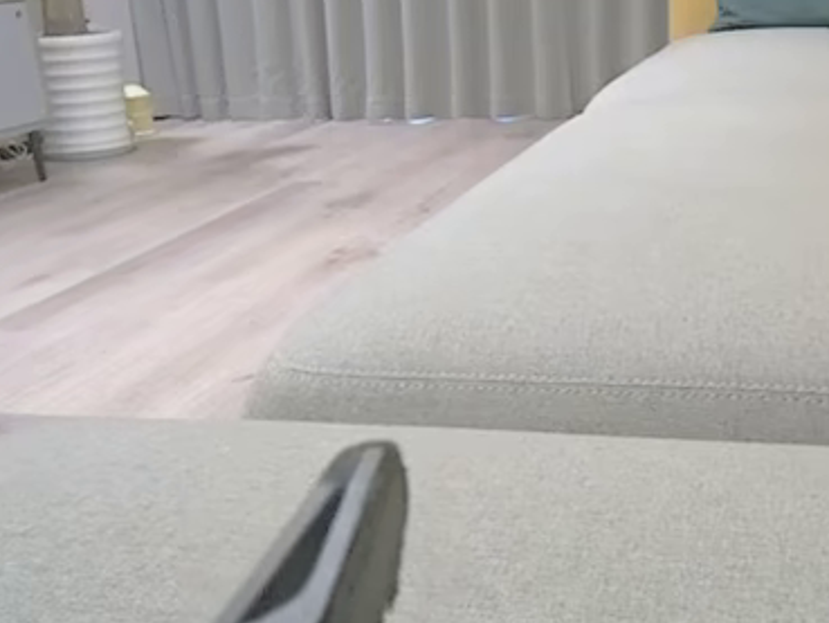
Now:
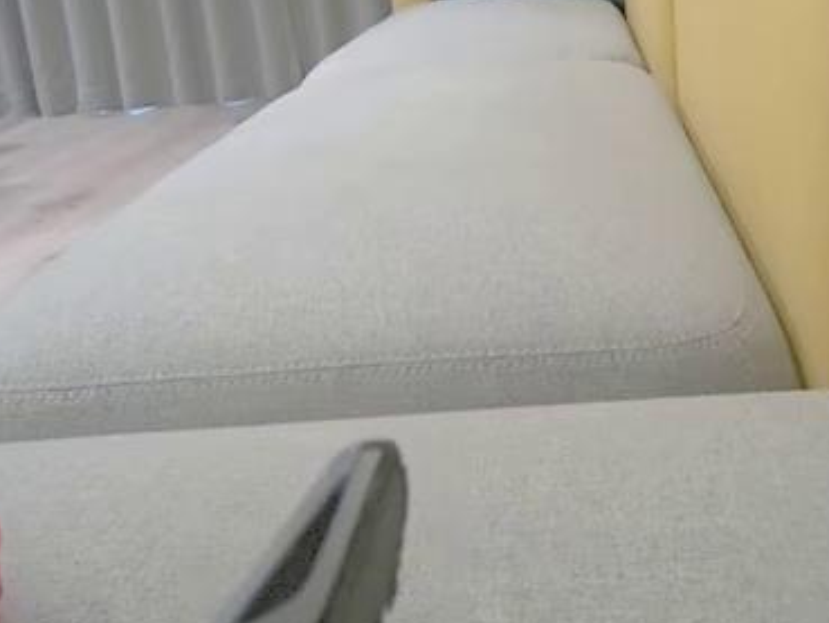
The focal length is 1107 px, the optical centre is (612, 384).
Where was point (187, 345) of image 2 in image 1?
[509, 349]
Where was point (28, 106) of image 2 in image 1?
[322, 110]
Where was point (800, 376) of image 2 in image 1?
out of view
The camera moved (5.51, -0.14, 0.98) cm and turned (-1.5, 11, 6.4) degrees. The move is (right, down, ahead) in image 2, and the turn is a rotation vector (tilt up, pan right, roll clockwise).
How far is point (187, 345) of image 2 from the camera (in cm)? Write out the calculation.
Same point in image 1: (509, 349)
Lens distortion: small
Without the rotation = (509, 349) rotated by (1.5, -11, -6.4) degrees = (283, 342)
Shift in x = 283 - 187 = 96 px
Pixels from centre = 283 - 612 = -329 px
Depth = (focal length · move right - pixels from centre · move ahead) / shift = (1107 · 5.51 - (-329) · 0.98) / 96 = (6099.57 - (-322.42)) / 96 = 6421.99 / 96 = 66.9 cm
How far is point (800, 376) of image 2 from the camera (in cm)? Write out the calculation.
Same point in image 1: out of view, so can't triangulate
Depth by eye ≈ 72.4 cm
